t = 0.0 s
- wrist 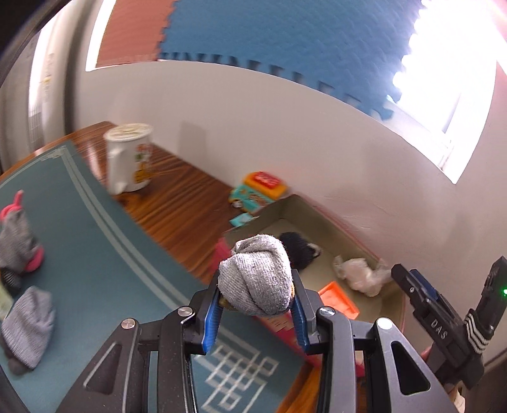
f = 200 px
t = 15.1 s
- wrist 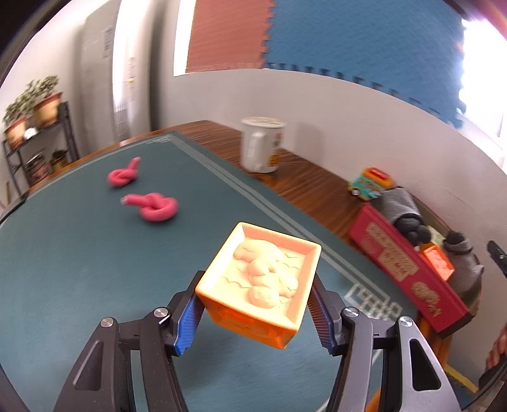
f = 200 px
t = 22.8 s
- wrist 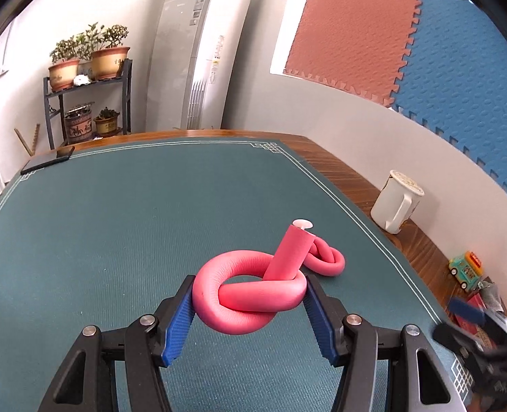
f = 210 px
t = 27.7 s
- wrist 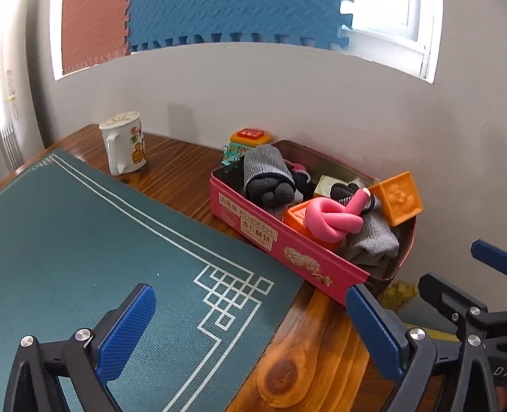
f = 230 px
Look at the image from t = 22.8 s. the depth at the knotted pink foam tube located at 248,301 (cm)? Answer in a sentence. I'd estimate 9.3 centimetres.
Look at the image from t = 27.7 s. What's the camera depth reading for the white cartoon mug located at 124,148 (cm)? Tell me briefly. Depth: 36.9 centimetres.
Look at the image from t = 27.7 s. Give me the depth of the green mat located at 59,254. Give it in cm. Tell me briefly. Close to 24.0 centimetres.
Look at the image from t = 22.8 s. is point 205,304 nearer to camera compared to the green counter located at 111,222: Yes
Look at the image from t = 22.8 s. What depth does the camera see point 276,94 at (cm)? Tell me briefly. Approximately 92.1 centimetres.
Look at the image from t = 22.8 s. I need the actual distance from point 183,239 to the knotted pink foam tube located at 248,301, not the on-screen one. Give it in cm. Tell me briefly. Somewhere around 17.3 centimetres.
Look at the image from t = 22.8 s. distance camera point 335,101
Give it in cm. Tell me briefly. Looks like 62.9 centimetres.
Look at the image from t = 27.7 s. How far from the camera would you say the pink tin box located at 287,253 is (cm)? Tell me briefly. Somewhere near 24.0 centimetres.
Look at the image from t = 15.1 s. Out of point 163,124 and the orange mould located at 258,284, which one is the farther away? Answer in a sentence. I think point 163,124.
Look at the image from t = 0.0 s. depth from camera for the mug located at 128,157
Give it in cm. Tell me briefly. Close to 24.9 centimetres.
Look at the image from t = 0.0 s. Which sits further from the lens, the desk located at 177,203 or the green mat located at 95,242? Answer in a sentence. The desk is further.
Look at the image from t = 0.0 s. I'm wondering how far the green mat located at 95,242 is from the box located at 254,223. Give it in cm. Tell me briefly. ~22.7 centimetres
